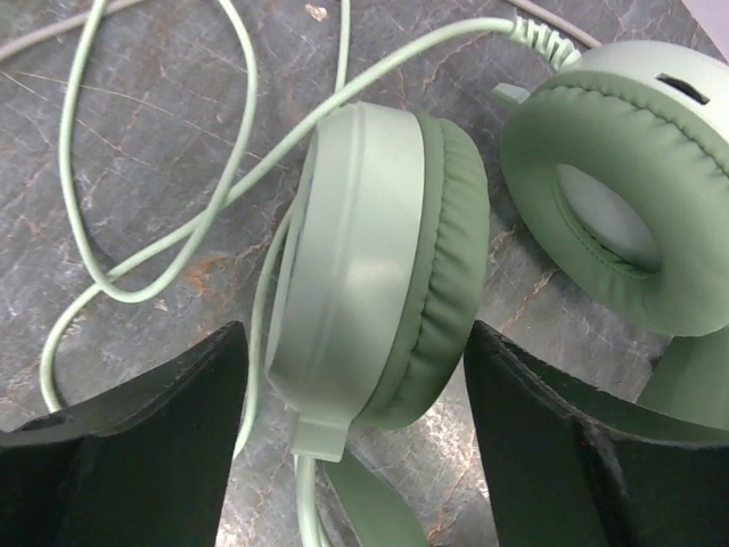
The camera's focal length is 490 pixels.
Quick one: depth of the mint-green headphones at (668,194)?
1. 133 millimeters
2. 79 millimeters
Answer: 1
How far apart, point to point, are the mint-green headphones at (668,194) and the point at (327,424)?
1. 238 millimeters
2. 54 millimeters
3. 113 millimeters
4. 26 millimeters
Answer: 3
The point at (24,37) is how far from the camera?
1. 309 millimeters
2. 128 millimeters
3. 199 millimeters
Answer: 3
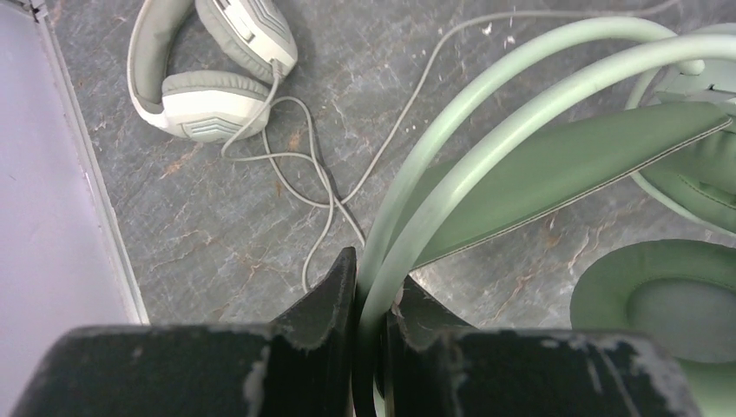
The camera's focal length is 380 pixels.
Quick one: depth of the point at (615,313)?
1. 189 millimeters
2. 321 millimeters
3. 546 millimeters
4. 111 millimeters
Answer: 1
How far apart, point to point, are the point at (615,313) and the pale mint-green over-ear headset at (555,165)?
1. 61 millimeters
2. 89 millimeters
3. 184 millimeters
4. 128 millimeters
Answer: 4
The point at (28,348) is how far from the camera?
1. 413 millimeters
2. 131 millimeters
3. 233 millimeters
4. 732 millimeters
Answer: 1
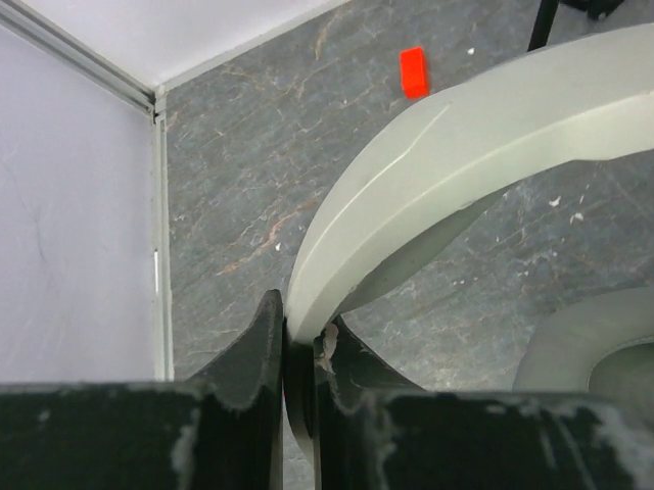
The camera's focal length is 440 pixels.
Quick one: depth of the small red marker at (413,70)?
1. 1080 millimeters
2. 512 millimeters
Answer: 2
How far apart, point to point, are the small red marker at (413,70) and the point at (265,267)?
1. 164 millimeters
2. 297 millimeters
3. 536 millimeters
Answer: 2
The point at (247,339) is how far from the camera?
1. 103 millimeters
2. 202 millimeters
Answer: 1
